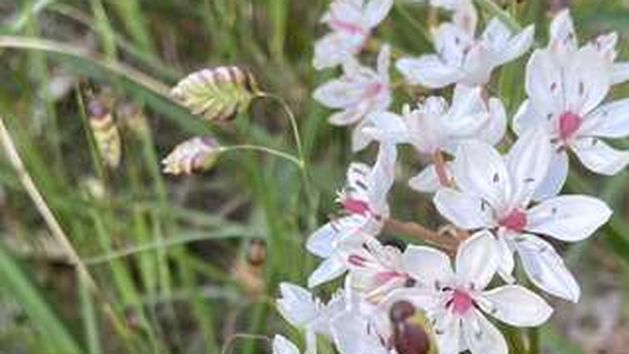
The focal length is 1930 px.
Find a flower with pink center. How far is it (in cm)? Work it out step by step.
Location: (517, 209)
Edges: (458, 150), (578, 290)
Apparent span = sqrt((578 - 458)**2 + (290 - 150)**2) = 184 px
True span ~ 2.3 cm
Depth = focal length * true span / apparent span = 1930 * 2.3 / 184 = 24.1 cm
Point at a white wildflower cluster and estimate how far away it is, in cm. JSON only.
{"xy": [431, 266], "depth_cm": 23.6}
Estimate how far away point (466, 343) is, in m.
0.248
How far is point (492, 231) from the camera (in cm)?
24.0
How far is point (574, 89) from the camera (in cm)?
25.6
